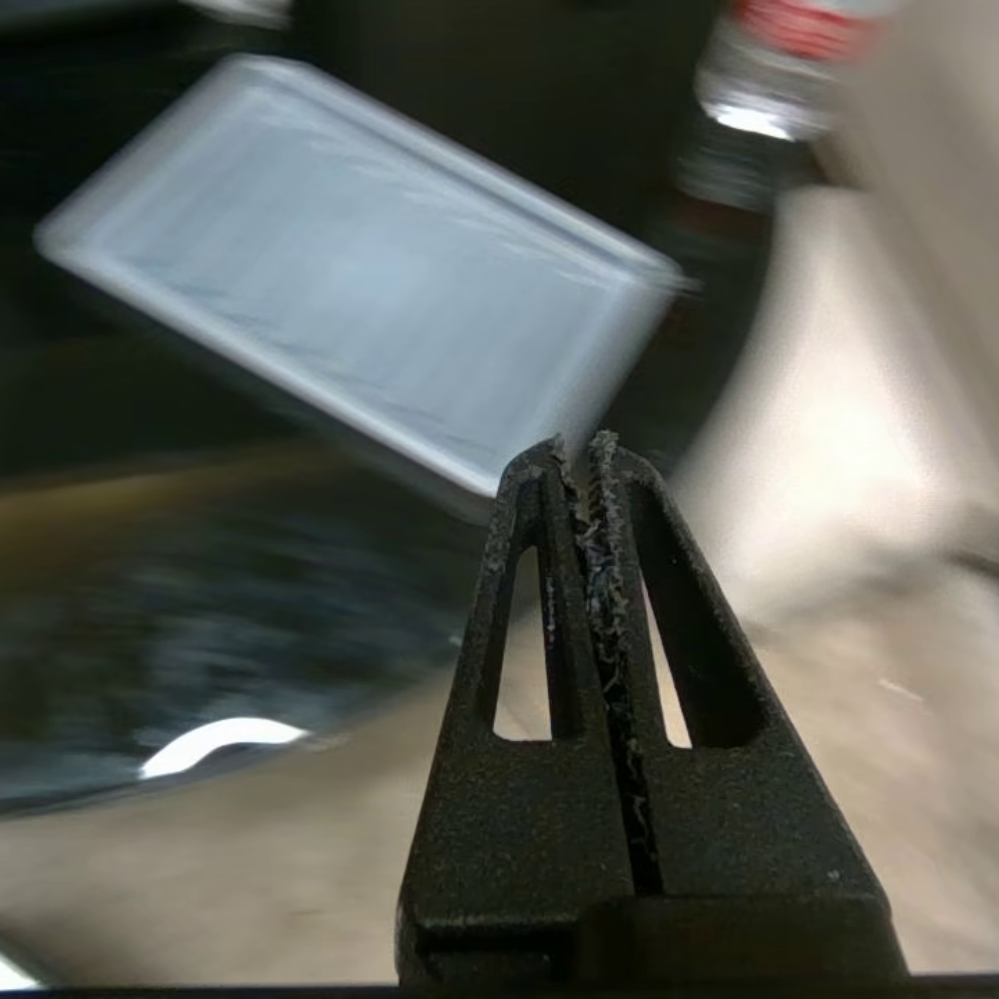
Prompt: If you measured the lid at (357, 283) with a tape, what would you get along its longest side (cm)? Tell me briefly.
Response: It comes to about 30.3 centimetres.

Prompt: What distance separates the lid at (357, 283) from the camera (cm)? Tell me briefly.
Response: 49.1 centimetres from the camera.

